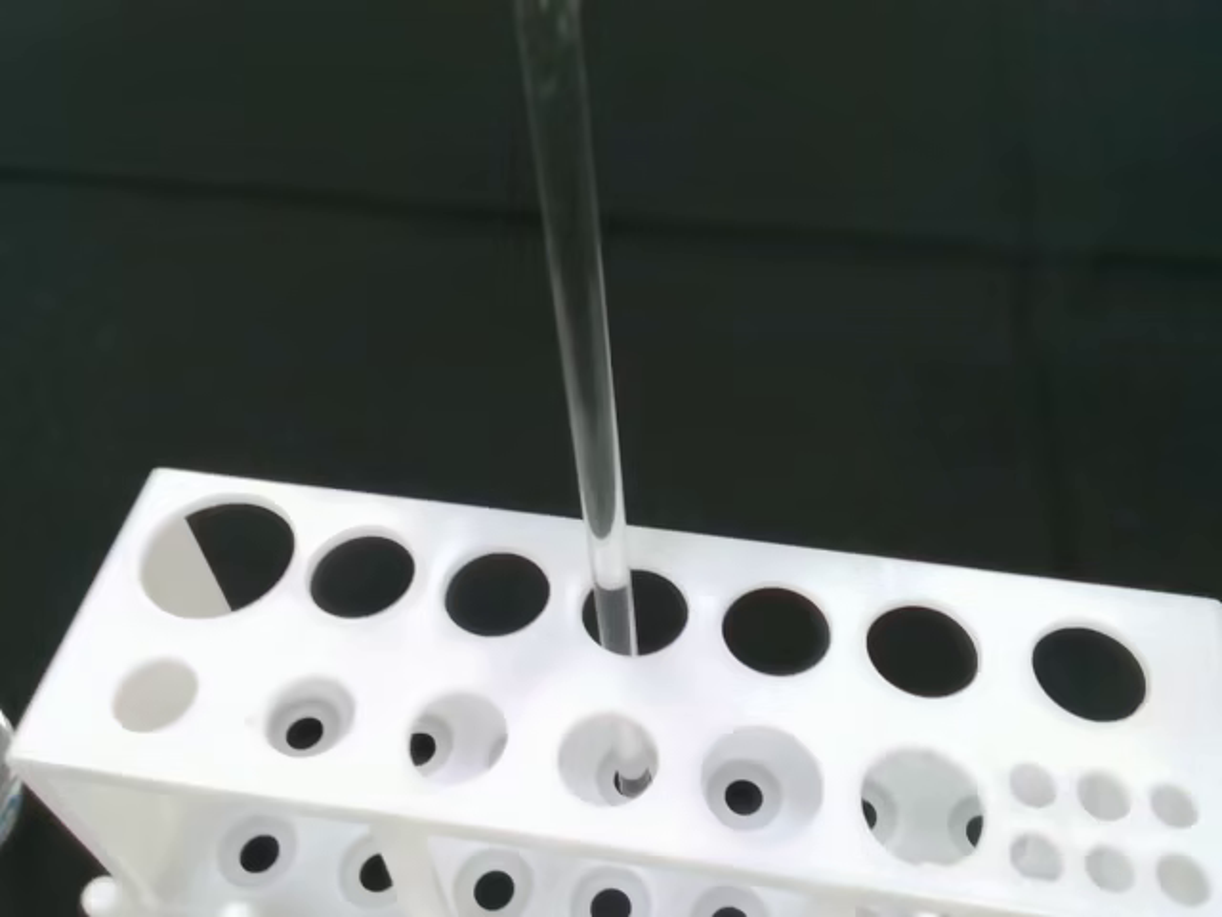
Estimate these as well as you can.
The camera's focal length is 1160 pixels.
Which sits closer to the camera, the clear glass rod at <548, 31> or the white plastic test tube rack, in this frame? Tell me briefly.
I'd say the clear glass rod.
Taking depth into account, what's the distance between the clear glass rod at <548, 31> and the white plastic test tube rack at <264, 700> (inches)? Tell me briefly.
That's roughly 5.4 inches.
